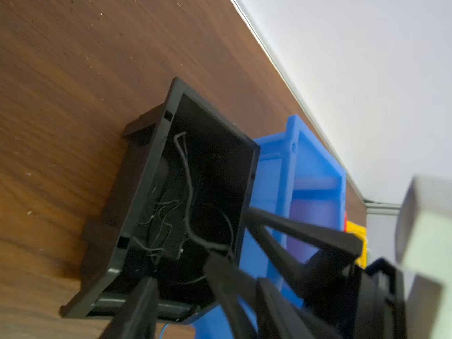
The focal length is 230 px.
Question: If I wanted my jaws lined up with the blue bin at [299, 188], how far would I slide sideways?
(1) left: 0.150 meters
(2) right: 0.150 meters
Answer: (2) right: 0.150 meters

Question: Q: lateral offset of the black bin at [140, 243] from the end effector's fingertips.
(1) right: 0.062 meters
(2) left: 0.062 meters
Answer: (2) left: 0.062 meters

Question: How far in the gripper's pointing direction does the black bin at [140, 243] lie beyond the fingertips?
(1) 0.046 meters
(2) 0.103 meters
(3) 0.069 meters
(4) 0.154 meters
Answer: (2) 0.103 meters

Question: How far ahead, along the approach direction, is the blue bin at [299, 188] from the gripper fingers?
(1) 0.137 meters
(2) 0.233 meters
Answer: (2) 0.233 meters

